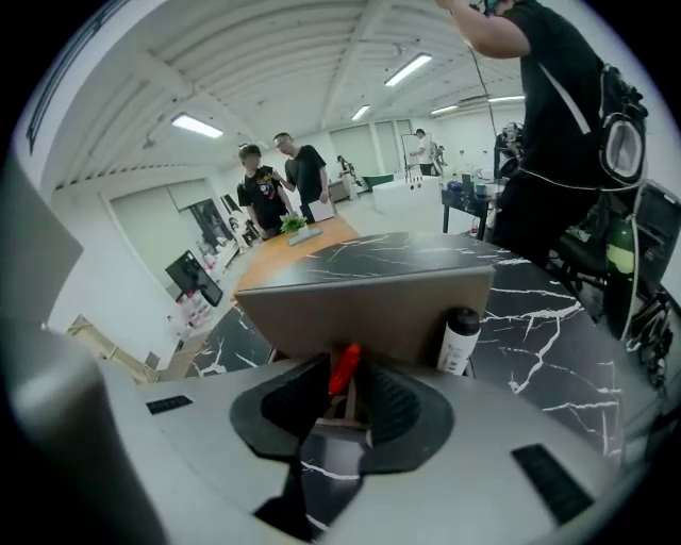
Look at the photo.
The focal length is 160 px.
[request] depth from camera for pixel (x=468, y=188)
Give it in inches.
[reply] It's about 40.2 in away.
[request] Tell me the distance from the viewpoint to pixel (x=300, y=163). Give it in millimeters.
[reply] Maybe 1492 mm.
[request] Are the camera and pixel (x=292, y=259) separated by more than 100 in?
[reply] Nope.
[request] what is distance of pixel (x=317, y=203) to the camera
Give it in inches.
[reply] It's about 63.7 in away.
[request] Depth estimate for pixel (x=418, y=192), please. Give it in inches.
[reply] Maybe 131.6 in.
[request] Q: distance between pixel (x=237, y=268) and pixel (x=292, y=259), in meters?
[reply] It's about 3.316 m.
